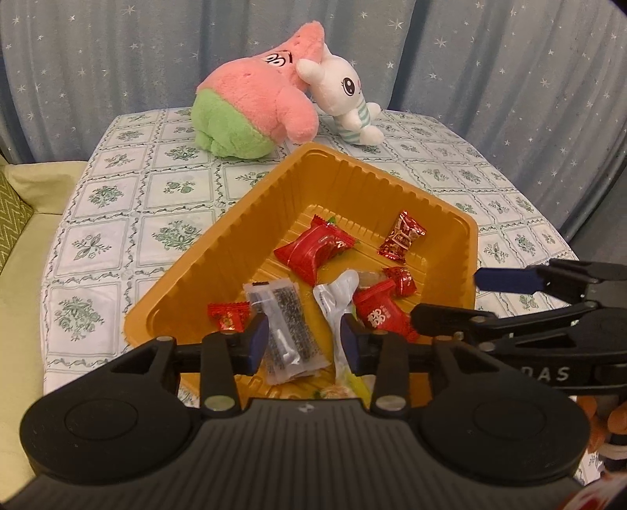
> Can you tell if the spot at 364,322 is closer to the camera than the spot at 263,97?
yes
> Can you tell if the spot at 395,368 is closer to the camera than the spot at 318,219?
yes
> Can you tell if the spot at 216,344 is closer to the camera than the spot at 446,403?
no
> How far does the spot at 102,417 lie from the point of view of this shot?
I'd estimate 4.5cm.
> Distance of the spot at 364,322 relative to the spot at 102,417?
They're about 21.7cm apart.
